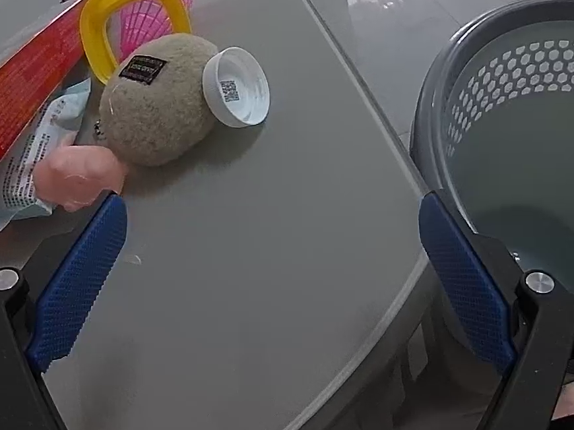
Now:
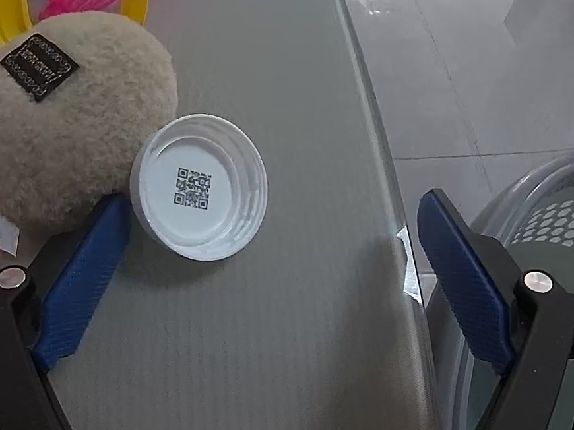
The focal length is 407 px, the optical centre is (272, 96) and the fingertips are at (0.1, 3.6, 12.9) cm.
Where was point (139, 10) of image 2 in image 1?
[186, 29]
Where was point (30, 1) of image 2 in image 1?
[112, 50]
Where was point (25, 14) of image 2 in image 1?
[112, 58]
